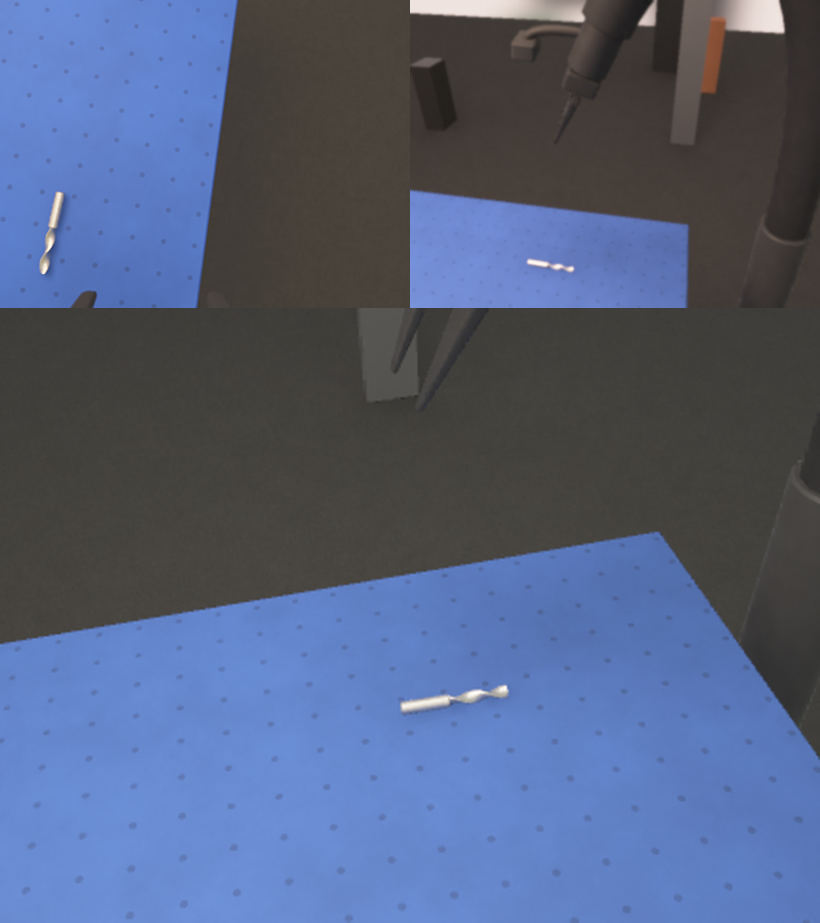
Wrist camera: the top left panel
Measure the surface at (166,234) to the surface at (54,247), straight line.
(A) 0.179 m (B) 0.068 m (C) 0.110 m (D) 0.042 m
(C)

Now determine: the surface at (356,292) or the surface at (54,247), which is farther from the camera?
(A) the surface at (54,247) (B) the surface at (356,292)
(B)

what depth is the surface at (166,234) at
(A) 0.525 m (B) 0.318 m
(B)

How far away from the viewer does the surface at (190,12) sit?
(A) 0.511 m (B) 0.359 m
(B)

Along the viewing direction, how far away is the surface at (364,64)?
(A) 1.975 m (B) 0.374 m (C) 1.134 m (D) 0.651 m
(C)

I'd like the distance from the camera to the surface at (172,11).
(A) 0.356 m (B) 0.229 m
(A)

How far does the camera sit from the surface at (112,104)?
(A) 0.330 m (B) 0.165 m
(A)

